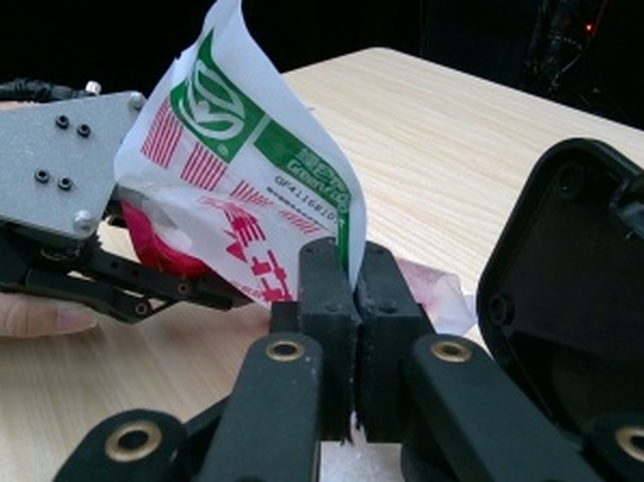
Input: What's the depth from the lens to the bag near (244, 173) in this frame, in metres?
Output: 0.118
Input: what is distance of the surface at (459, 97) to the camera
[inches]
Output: 21.3
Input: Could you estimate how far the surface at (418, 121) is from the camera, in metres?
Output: 0.493
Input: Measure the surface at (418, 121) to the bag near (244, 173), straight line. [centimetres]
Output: 40.8
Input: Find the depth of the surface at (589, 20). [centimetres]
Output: 175.6
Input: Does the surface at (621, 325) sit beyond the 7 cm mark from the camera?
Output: yep
